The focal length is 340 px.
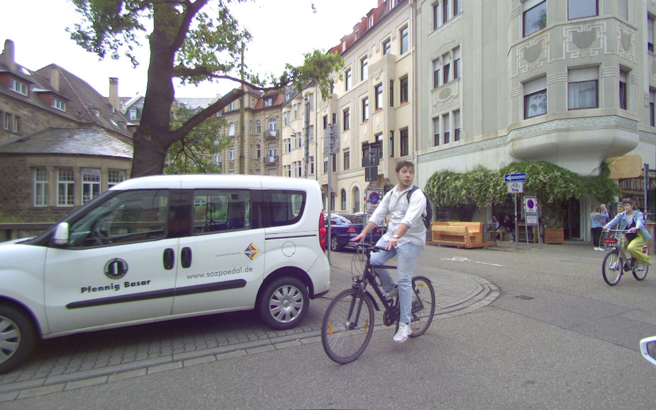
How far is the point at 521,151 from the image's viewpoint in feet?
51.5

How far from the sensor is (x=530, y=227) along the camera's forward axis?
15347mm

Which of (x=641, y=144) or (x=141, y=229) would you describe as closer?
(x=141, y=229)

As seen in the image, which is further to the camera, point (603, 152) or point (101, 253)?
point (603, 152)

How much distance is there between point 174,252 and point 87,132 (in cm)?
2781

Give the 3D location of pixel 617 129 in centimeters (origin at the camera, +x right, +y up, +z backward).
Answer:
(1191, 311, -1394)

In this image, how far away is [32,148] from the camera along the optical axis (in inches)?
867

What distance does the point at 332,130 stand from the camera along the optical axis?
27.9 ft

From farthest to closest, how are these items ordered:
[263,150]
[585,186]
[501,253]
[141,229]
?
[263,150] → [585,186] → [501,253] → [141,229]

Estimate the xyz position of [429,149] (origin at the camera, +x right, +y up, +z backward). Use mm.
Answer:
(6427, 3633, -21825)

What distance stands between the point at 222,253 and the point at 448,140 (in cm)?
1904

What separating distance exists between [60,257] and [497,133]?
60.8ft

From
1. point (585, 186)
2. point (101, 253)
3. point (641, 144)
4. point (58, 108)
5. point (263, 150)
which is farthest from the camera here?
point (263, 150)

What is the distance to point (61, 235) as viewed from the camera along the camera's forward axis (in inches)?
119

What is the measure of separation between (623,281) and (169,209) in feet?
27.3

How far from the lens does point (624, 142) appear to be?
1434cm

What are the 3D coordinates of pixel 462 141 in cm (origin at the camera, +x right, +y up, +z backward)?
(760, 366, -1934)

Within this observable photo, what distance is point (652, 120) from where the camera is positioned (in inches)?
683

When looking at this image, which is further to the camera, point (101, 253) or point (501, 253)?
point (501, 253)

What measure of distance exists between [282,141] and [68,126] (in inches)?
958

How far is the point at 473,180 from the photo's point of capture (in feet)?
57.2

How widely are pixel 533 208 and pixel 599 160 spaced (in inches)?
123

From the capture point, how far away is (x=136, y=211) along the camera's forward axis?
349 cm
